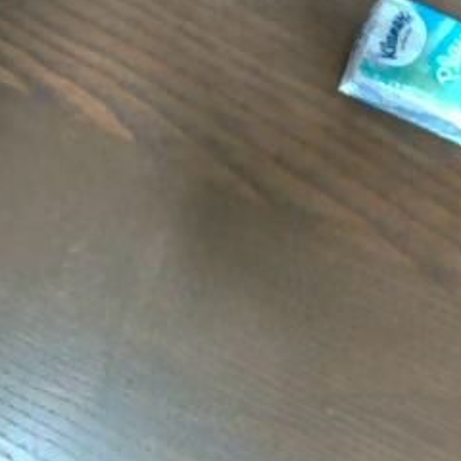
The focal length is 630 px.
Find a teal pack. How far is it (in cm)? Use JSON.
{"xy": [429, 70], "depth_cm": 30.6}
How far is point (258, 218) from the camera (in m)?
0.33
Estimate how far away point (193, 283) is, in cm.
31.9
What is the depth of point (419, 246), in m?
0.32
